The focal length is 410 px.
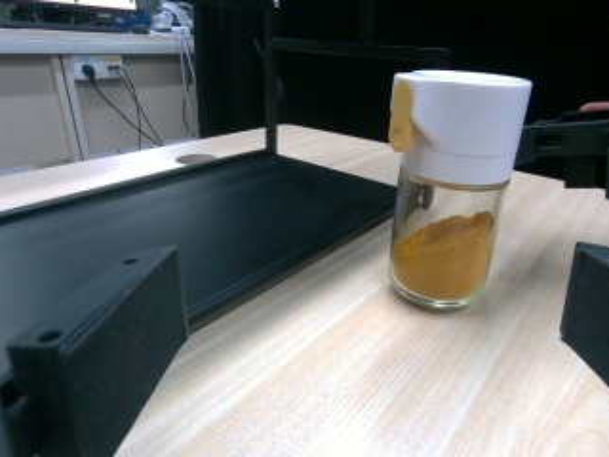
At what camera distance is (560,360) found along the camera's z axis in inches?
8.20

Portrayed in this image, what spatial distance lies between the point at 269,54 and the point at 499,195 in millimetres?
322

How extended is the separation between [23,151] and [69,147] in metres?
0.138

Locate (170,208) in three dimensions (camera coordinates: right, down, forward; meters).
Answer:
(-0.111, -0.017, 0.355)

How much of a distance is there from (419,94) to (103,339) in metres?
0.164

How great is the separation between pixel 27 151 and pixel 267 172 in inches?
54.61

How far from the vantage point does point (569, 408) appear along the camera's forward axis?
181 mm

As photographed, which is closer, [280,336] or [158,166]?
[280,336]

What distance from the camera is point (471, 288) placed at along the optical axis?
0.771ft

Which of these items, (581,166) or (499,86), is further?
(581,166)

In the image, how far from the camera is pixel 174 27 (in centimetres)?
185.6

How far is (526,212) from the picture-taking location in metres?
0.392

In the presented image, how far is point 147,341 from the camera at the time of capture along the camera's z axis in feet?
0.264

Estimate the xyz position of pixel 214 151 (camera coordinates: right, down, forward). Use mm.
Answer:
(-121, -105, 574)

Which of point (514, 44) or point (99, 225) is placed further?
point (514, 44)

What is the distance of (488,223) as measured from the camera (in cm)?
21.4

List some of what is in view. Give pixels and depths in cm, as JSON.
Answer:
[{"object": "jar", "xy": [450, 191], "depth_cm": 20.2}]

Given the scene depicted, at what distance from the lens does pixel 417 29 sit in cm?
109.9
